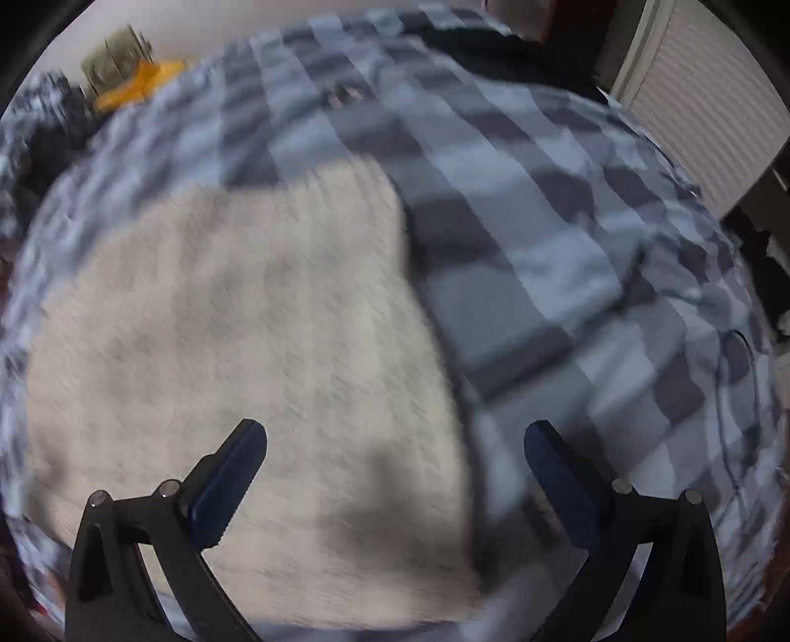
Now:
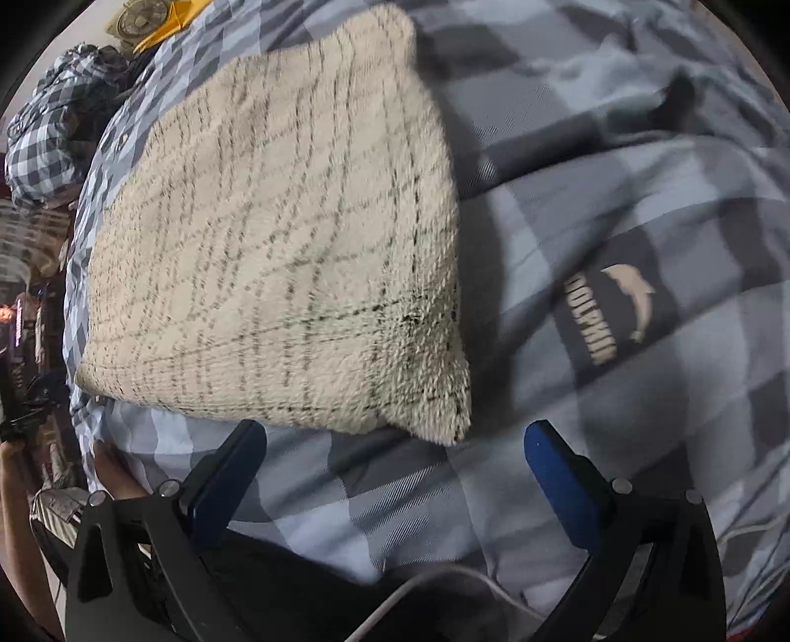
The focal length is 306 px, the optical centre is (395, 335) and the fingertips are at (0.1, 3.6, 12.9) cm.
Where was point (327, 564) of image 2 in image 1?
out of view
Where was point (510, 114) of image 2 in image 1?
[489, 326]
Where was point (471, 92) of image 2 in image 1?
[452, 294]
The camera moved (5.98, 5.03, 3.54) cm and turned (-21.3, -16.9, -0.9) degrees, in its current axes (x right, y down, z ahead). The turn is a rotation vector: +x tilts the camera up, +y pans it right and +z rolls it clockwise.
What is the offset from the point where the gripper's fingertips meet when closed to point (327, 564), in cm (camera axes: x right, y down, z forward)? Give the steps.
Match in image 1: out of view, so can't triangulate
Depth by eye ≈ 14.9 cm
Right of the camera ≈ -4.3 cm
Down from the camera ≈ 14.4 cm
Offset = (right, down, depth) - fingertips = (-4.3, 14.4, 14.9) - (0.1, 3.6, 12.9) = (-4.4, 10.8, 2.0) cm
Would the fingertips close on that exact spot? no
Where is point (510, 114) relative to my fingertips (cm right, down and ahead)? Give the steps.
Match in image 1: (489, 326)
Lens distortion: too large to triangulate
Depth by eye ≈ 13.7 cm
Right of the camera ≈ 6.9 cm
Down from the camera ≈ -13.2 cm
Offset = (right, down, depth) - fingertips = (6.9, -13.2, 13.7) - (0.1, 3.6, 12.9) = (6.8, -16.8, 0.8) cm
Would the fingertips close on that exact spot? no
